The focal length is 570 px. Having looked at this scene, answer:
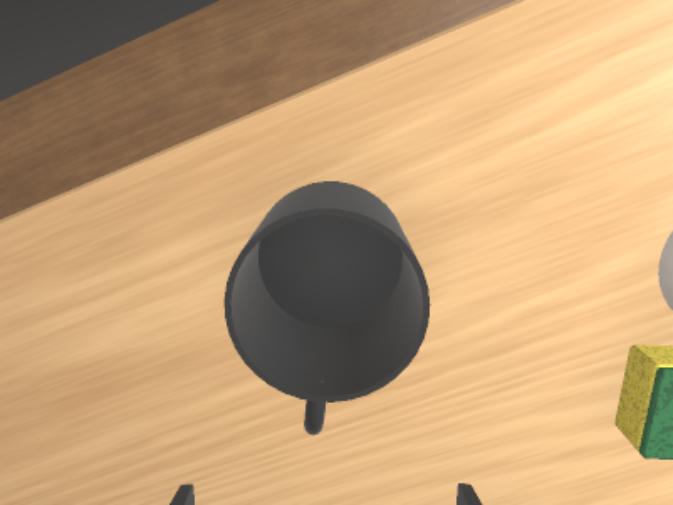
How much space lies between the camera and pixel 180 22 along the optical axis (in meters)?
1.169

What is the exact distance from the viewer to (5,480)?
0.373 meters

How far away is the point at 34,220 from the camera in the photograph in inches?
12.96

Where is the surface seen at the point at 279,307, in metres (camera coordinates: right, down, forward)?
(-0.034, 0.034, 0.335)

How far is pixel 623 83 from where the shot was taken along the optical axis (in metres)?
0.310

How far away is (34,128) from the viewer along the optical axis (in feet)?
4.002

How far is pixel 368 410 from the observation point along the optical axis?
357mm

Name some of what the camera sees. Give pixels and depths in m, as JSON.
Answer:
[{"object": "mug", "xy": [328, 297], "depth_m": 0.335}]

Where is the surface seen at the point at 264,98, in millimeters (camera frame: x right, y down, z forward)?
(-151, -317, 1203)

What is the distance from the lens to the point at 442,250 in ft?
1.089

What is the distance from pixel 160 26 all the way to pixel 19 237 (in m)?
0.951

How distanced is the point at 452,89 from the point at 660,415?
0.697 feet

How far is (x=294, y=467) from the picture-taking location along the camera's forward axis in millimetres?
368
